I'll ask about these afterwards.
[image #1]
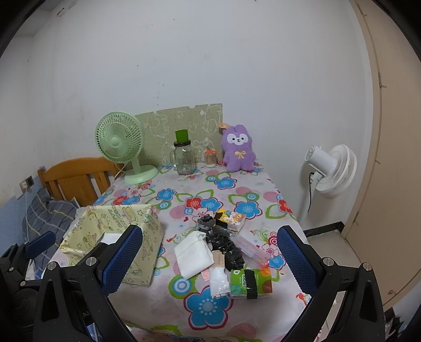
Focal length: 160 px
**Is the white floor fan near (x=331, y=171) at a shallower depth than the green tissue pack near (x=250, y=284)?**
no

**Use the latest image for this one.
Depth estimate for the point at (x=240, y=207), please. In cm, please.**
about 46.0 centimetres

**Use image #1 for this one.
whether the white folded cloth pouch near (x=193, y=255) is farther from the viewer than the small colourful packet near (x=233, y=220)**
no

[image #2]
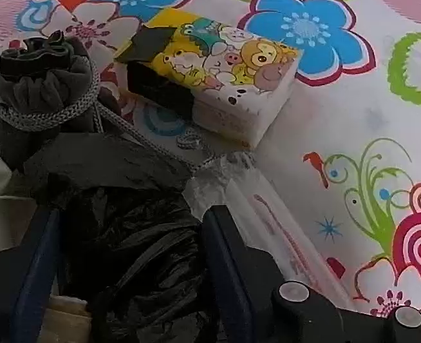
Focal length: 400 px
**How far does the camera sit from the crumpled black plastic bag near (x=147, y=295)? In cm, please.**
about 10.9 centimetres

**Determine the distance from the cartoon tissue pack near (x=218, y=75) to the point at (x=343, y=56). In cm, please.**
about 8.8 centimetres

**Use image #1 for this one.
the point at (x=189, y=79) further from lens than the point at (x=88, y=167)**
no

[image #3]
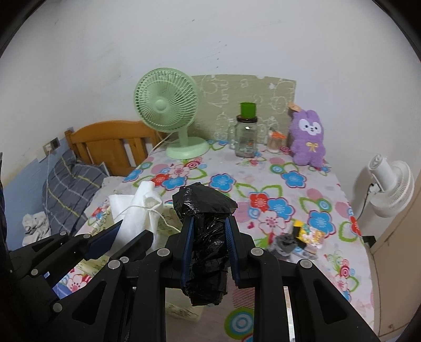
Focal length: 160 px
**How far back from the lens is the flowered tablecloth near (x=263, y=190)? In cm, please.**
about 41.4 centimetres

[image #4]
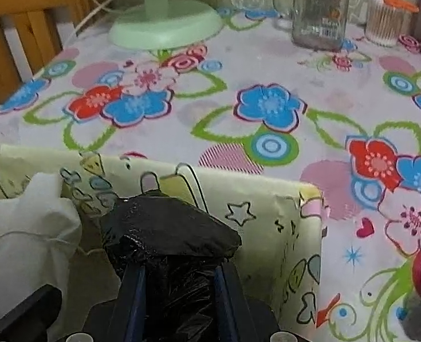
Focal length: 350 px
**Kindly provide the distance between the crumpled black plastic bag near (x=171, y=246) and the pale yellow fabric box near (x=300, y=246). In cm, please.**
about 5.1 centimetres

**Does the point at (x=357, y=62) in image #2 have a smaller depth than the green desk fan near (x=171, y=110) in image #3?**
yes

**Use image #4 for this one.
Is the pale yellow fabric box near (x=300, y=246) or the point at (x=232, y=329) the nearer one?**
the point at (x=232, y=329)

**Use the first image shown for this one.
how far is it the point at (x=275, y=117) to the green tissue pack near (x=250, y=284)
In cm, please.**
about 73.4 centimetres

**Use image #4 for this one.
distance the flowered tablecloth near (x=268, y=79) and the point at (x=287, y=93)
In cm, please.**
about 3.6 centimetres

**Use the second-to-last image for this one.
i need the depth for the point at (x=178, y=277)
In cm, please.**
about 6.7 centimetres

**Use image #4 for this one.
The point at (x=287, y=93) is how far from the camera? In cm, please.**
about 36.9 centimetres

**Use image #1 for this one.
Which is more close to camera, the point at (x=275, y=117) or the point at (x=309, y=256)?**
the point at (x=309, y=256)

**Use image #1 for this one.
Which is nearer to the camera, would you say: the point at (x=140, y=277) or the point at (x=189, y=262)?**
the point at (x=140, y=277)

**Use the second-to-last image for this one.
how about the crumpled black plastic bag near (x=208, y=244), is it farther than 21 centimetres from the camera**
no

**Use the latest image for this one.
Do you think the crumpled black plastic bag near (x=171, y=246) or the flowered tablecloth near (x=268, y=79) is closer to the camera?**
the crumpled black plastic bag

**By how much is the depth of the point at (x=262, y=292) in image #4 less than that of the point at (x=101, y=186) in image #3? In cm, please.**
61.3 centimetres

